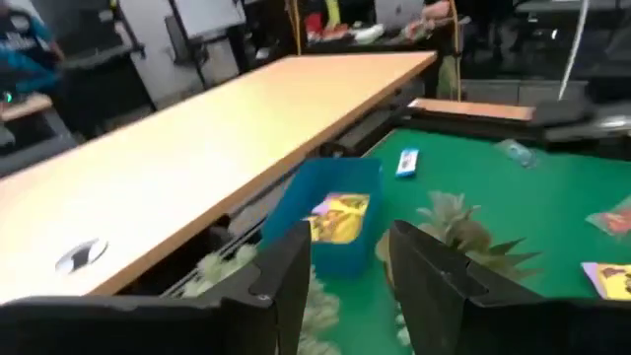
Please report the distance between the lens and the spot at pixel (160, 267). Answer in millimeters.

The spot at pixel (160, 267) sits about 507 millimeters away.

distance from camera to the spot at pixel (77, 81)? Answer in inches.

The spot at pixel (77, 81) sits about 90.3 inches away.

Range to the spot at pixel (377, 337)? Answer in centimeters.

That's 32.3 centimeters.

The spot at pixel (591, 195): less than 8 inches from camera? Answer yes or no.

no

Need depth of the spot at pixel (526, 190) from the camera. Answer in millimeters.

Looks like 455 millimeters.

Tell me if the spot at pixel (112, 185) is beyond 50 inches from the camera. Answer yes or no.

no

